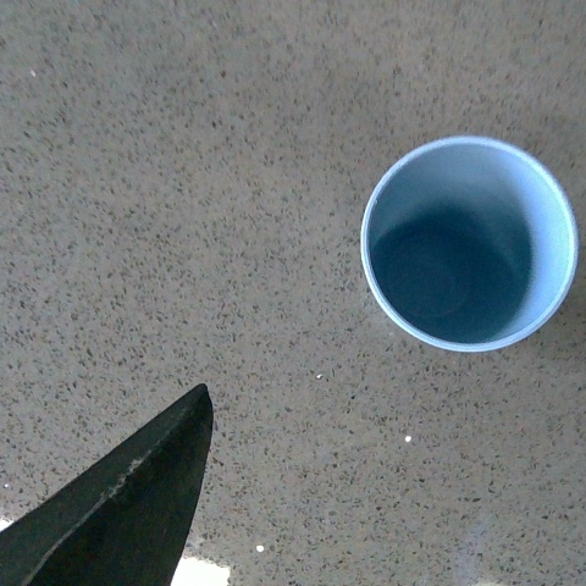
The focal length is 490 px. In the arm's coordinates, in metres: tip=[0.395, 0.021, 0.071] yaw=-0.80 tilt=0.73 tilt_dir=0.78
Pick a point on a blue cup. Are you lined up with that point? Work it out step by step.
Blue cup: at (471, 244)
Where the gripper would land if lowered vertically: (376, 402)
Offset right in the image ≈ 0.050 m
Offset up in the image ≈ 0.086 m
Image right, in the arm's axes = (cos(yaw), sin(yaw)) = (cos(-0.80), sin(-0.80)) = (0.697, -0.717)
Image up, in the arm's axes = (-sin(yaw), cos(yaw)) = (0.717, 0.697)
Move = offset right × image right + offset up × image up = 0.050 × (0.697, -0.717) + 0.086 × (0.717, 0.697) = (0.097, 0.024) m
Target = tip + move = (0.395, 0.021) + (0.097, 0.024) = (0.492, 0.045) m
Distance to move = √(0.097² + 0.024²) = 0.100 m
Lined up (within 0.02 m)? 0.100 ≥ 0.02, so no
